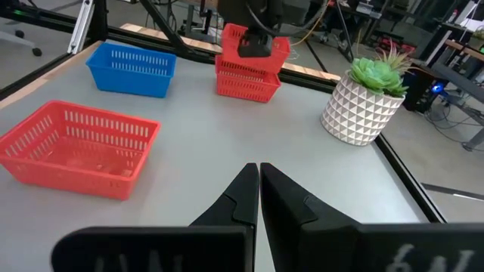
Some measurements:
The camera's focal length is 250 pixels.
For a two-finger grasp, how wide is the top blue basket located at column 119, row 72? 148 mm.
Which of the two, the red basket located at column 74, row 149 or the plant pot located at column 358, row 112, is further from the camera? The plant pot.
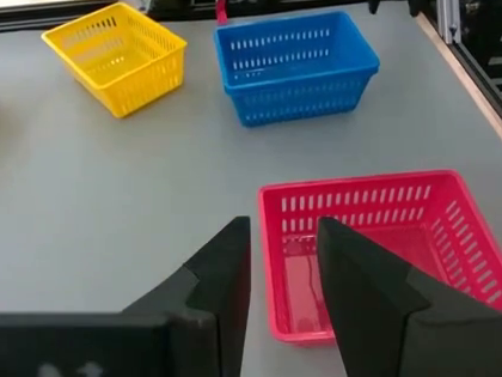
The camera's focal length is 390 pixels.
Which of the two, the red basket located at column 411, row 210 or the yellow basket located at column 120, row 52, is further from the camera? The yellow basket.
